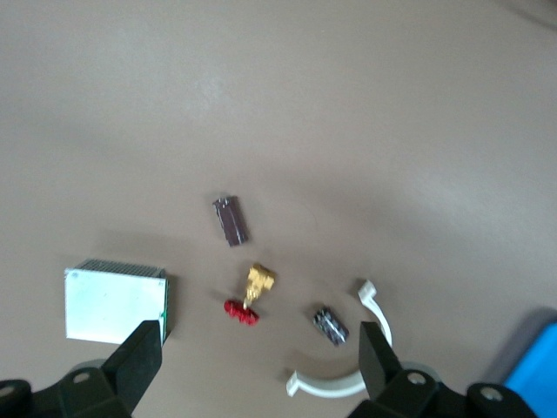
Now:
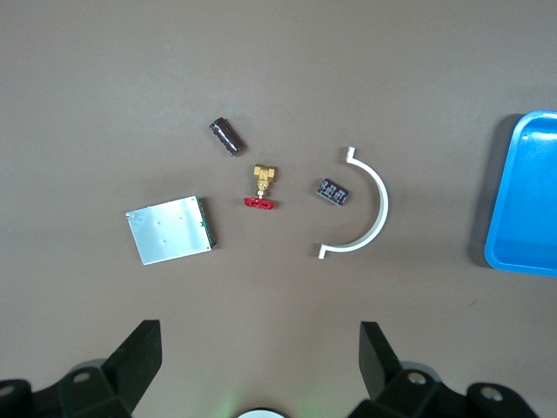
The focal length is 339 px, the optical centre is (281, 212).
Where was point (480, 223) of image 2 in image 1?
hidden
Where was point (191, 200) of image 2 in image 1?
[158, 284]
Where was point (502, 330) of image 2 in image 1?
out of view
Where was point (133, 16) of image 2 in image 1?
[166, 25]
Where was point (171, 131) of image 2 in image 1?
[161, 185]
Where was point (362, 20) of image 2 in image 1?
[439, 148]
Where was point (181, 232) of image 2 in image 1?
[131, 315]
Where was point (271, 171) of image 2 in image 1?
[270, 280]
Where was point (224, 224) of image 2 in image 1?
[189, 314]
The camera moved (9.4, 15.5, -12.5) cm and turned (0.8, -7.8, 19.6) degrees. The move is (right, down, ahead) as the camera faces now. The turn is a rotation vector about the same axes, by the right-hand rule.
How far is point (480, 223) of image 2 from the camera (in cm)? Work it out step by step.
Match in image 1: hidden, so can't triangulate
Depth ≈ 58.7 cm
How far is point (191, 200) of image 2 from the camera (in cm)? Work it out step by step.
Match in image 1: (158, 284)
Lens distortion: small
Without the rotation = (158, 284) rotated by (-0.8, 7.8, -19.6) degrees = (237, 315)
Parallax in y = 315 - 200 = 115 px
Pixels from centre = 315 - 212 = 103 px
Depth = (focal length * move down - pixels from centre * move ahead) / parallax = (339 * 15.5 - 103 * (-12.5)) / 115 = (5254.5 - (-1287.5)) / 115 = 6542 / 115 = 56.9 cm
